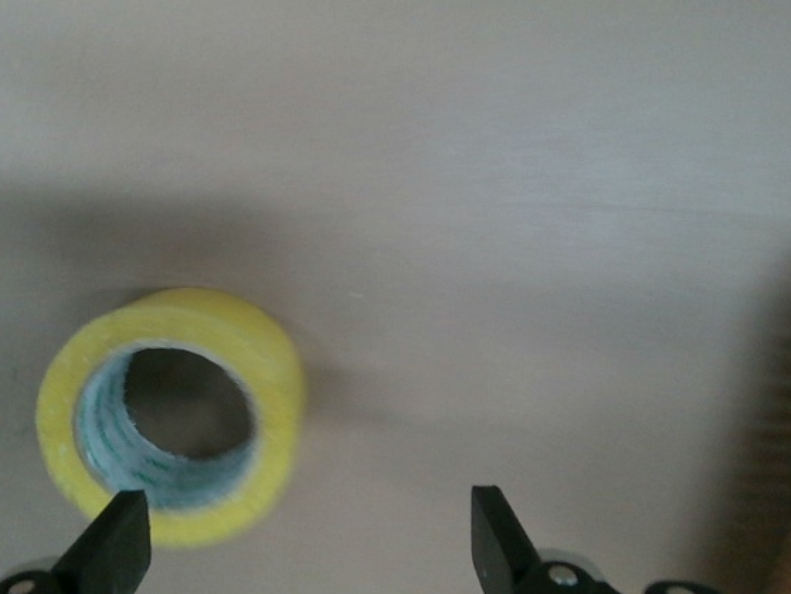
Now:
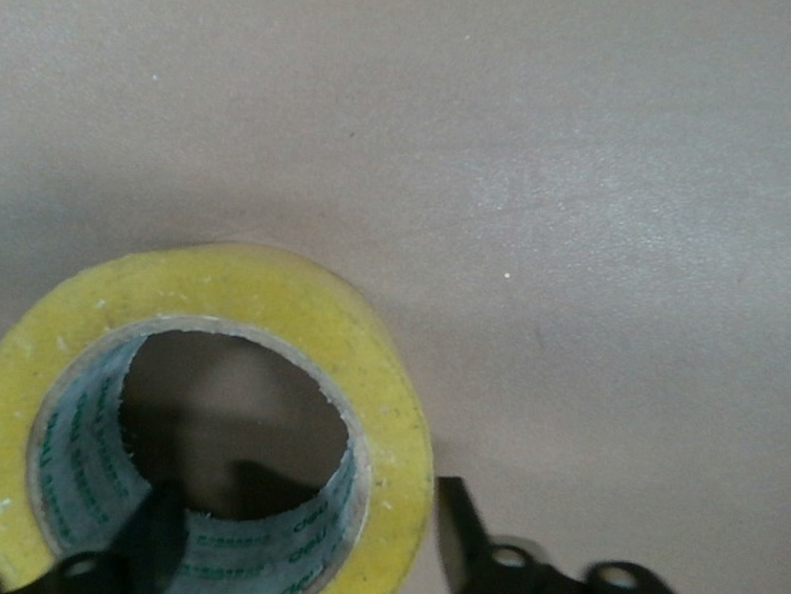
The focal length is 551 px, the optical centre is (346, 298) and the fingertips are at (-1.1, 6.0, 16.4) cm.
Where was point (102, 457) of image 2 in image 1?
[116, 424]
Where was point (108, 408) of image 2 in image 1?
[116, 394]
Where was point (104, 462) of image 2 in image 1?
[117, 428]
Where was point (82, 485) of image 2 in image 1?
[105, 441]
